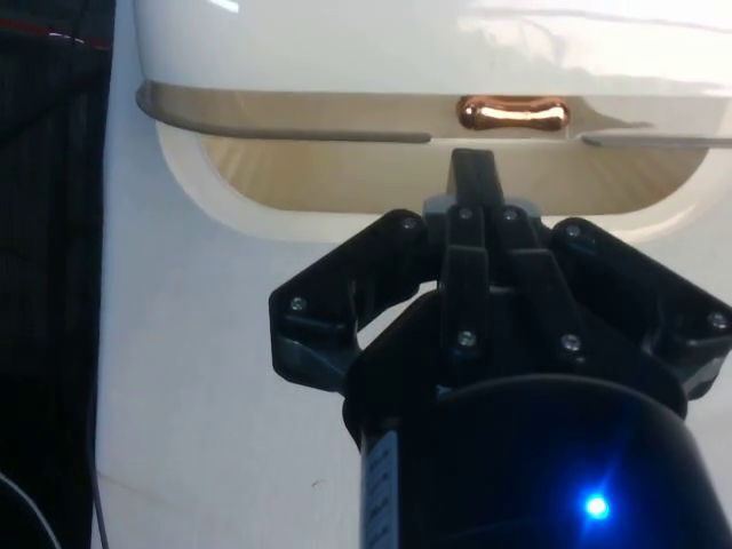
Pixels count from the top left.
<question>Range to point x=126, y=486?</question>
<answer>0.720 meters</answer>
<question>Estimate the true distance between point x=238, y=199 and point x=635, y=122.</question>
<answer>0.234 meters</answer>
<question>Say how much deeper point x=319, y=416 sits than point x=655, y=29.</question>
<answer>0.422 meters</answer>
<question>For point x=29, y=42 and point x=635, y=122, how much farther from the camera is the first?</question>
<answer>0.997 meters</answer>
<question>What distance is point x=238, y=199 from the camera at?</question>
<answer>0.422 meters</answer>
